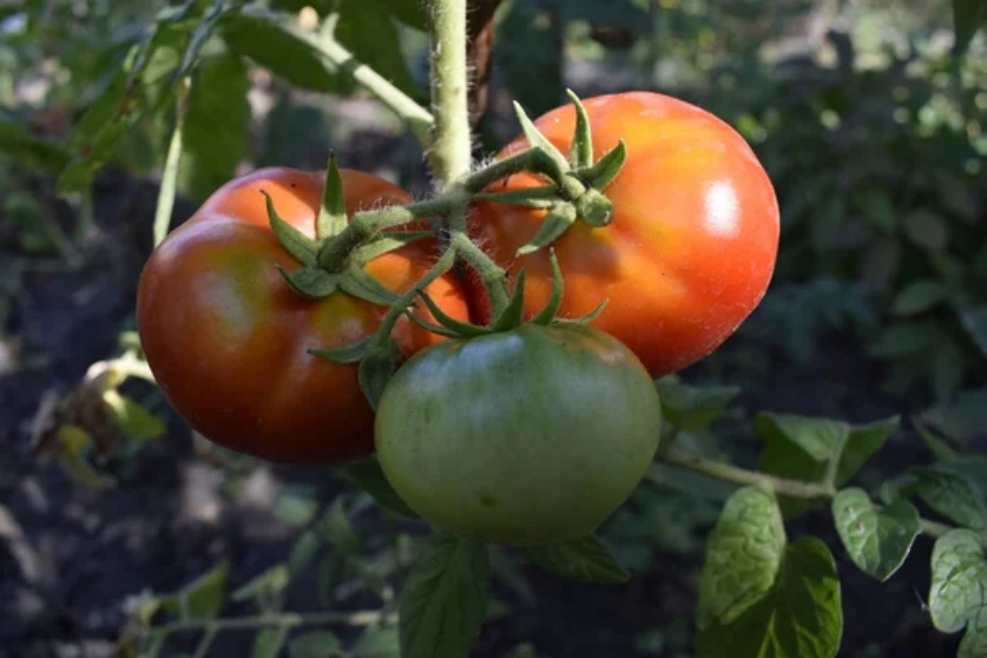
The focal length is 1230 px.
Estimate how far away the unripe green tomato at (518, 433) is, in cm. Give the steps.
Edges: (374, 433), (660, 433)
Actual size ≈ 5.2 cm
Size in pixels = 660 - 374 = 286 px
Distance = focal length · actual size / size in pixels = 1230 · 5.2 / 286 = 22.4 cm
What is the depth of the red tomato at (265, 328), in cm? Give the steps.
Edges: (142, 270), (430, 268)
Actual size ≈ 6.2 cm
Size in pixels = √((430 - 142)² + (270 - 268)²) = 288 px
Distance = focal length · actual size / size in pixels = 1230 · 6.2 / 288 = 26.5 cm
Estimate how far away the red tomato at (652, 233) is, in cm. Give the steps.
Edges: (497, 156), (769, 284)
Actual size ≈ 6.5 cm
Size in pixels = √((769 - 497)² + (284 - 156)²) = 301 px
Distance = focal length · actual size / size in pixels = 1230 · 6.5 / 301 = 26.6 cm
